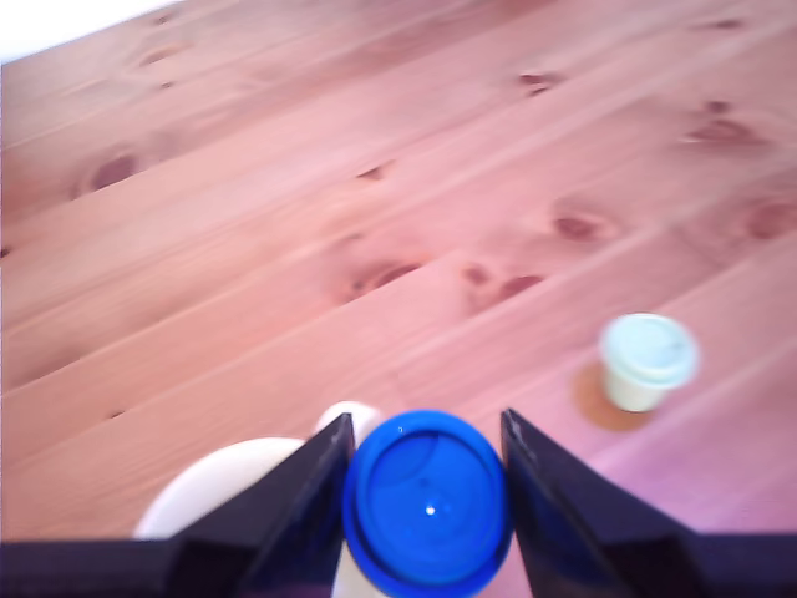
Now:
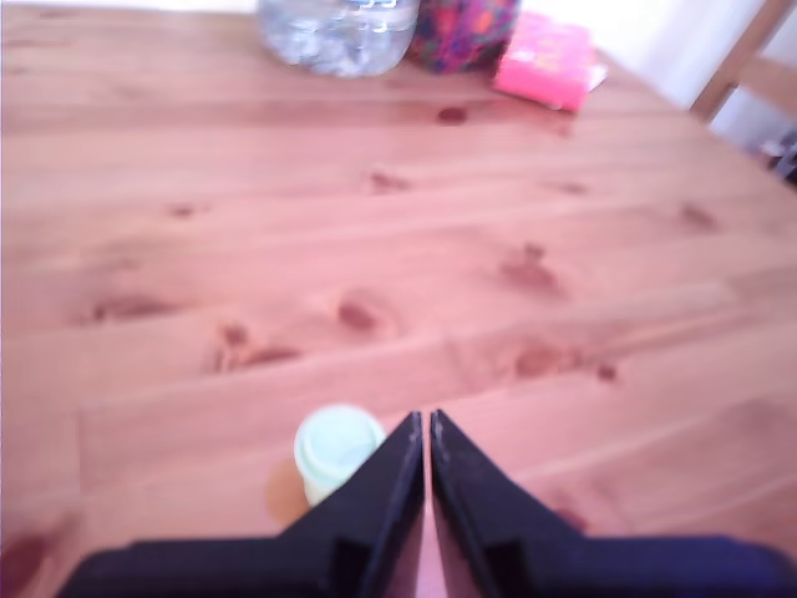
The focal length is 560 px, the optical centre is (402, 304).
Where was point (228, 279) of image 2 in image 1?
[444, 225]
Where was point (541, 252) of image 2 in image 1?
[724, 106]
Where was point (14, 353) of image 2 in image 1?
[312, 338]
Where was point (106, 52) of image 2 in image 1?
[223, 39]
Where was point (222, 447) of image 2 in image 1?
[517, 374]
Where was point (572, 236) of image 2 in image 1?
[750, 79]
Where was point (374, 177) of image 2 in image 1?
[523, 79]
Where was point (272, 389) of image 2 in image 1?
[532, 314]
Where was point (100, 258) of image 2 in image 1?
[330, 238]
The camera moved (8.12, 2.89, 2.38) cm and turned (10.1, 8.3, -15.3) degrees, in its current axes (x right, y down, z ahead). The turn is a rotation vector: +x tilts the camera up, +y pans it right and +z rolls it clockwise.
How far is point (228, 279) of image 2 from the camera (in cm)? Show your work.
Same point in image 1: (444, 225)
Lens distortion: small
With the camera's turn undone = (444, 225) rotated by (-10.1, -8.3, 15.3) degrees = (370, 326)
Shift in x = 370 - 228 = 142 px
Pixels from centre = 370 - 402 = -32 px
Depth = (focal length · move right - pixels from centre · move ahead) / shift = (560 · 8.12 - (-32) · 2.38) / 142 = (4547.2 - (-76.16)) / 142 = 4623.36 / 142 = 32.6 cm
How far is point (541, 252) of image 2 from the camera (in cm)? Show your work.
Same point in image 1: (724, 106)
Lens distortion: small
With the camera's turn undone = (724, 106) rotated by (-10.1, -8.3, 15.3) degrees = (640, 292)
Shift in x = 640 - 541 = 99 px
Pixels from centre = 640 - 402 = 238 px
Depth = (focal length · move right - pixels from centre · move ahead) / shift = (560 · 8.12 - 238 · 2.38) / 99 = (4547.2 - 566.44) / 99 = 3980.76 / 99 = 40.2 cm
